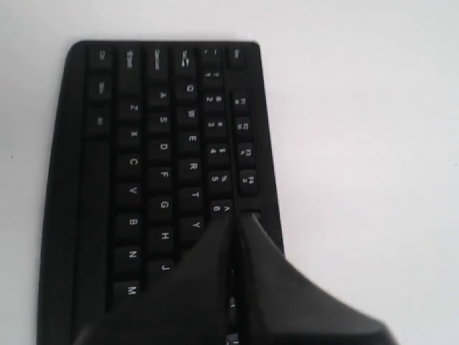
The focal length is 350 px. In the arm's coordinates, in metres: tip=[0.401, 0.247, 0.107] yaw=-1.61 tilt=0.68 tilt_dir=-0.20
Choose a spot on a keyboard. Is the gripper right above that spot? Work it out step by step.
Keyboard: at (161, 149)
Spot straight below the gripper: (202, 265)
Offset right in the image ~ -0.032 m
Offset up in the image ~ 0.072 m
Image right, in the arm's axes = (cos(yaw), sin(yaw)) = (cos(-1.61), sin(-1.61)) = (-0.039, -0.999)
Image up, in the arm's axes = (-sin(yaw), cos(yaw)) = (0.999, -0.039)
Move = offset right * image right + offset up * image up = -0.032 * (-0.039, -0.999) + 0.072 * (0.999, -0.039) = (0.073, 0.029) m
New position = tip + move = (0.401, 0.247) + (0.073, 0.029) = (0.474, 0.276) m
Length of the move = sqrt(0.073**2 + 0.029**2) = 0.079 m
Lined up (within 0.02 m)? 0.079 >= 0.02, so no
